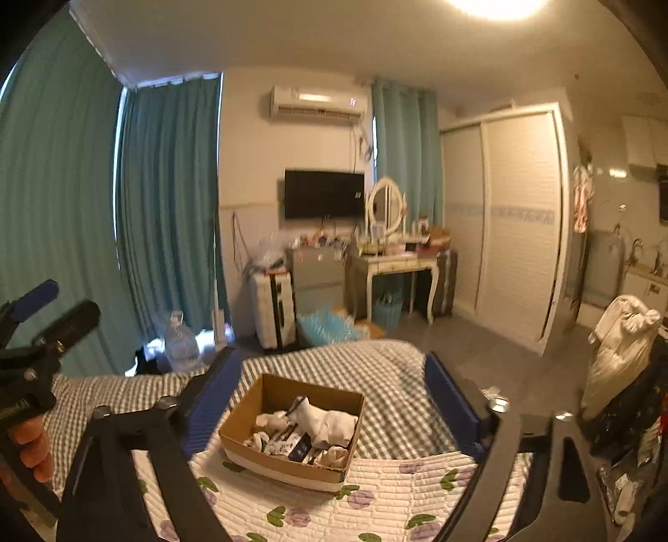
Camera-to-box at 288,462 range? Give it in centimeters. Just the number.
31
How far does the wall TV at 323,193 lie from the point of view of this shot? Give it in centimeters. Just the number.
211
Where along the depth axis is the white suitcase at 271,308, counting from the camera? Give it in centimeters. Just the number.
183
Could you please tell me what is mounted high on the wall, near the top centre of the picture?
It is a white air conditioner.
The sliding wardrobe at 505,224 closer than the point at 402,287? Answer yes or no.
yes
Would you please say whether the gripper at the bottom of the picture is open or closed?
It is open.
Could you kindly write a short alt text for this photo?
A gripper reaches over a bed with a cardboard box of light-coloured items in a lived-in room with teal curtains.
